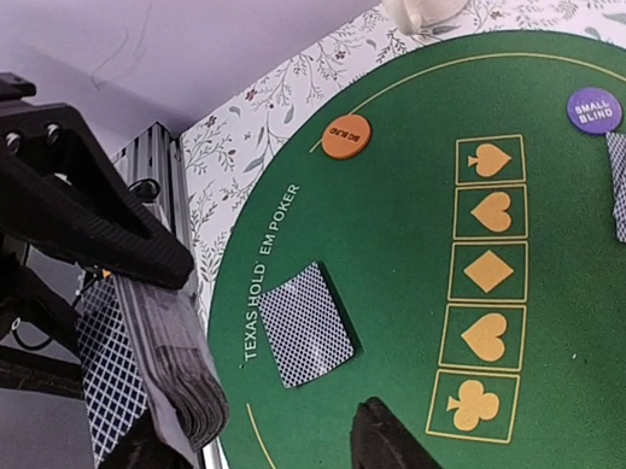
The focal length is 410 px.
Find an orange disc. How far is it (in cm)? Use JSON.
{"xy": [347, 135], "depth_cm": 37.2}
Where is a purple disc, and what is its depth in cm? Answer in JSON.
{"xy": [594, 111], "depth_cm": 23.9}
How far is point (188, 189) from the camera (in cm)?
48.0
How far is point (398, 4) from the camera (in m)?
0.342
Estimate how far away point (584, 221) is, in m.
0.219
